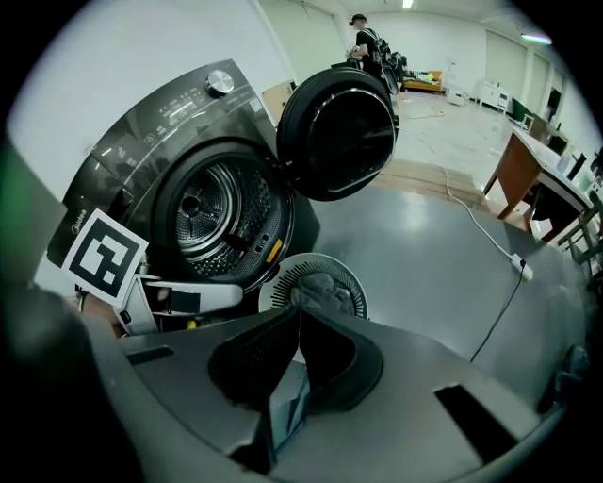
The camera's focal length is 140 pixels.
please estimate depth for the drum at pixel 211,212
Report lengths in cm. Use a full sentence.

In camera coordinates, the drum at pixel 211,212 has a depth of 72 cm.

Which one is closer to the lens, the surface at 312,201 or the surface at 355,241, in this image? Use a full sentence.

The nearer to the camera, of the surface at 312,201 and the surface at 355,241, is the surface at 355,241.

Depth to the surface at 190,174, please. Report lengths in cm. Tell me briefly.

The camera depth at the surface at 190,174 is 24 cm.

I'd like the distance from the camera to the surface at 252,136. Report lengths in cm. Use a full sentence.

Measured from the camera, the surface at 252,136 is 32 cm away.

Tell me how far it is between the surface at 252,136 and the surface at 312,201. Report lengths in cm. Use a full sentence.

distance from the surface at 252,136 to the surface at 312,201 is roughly 70 cm

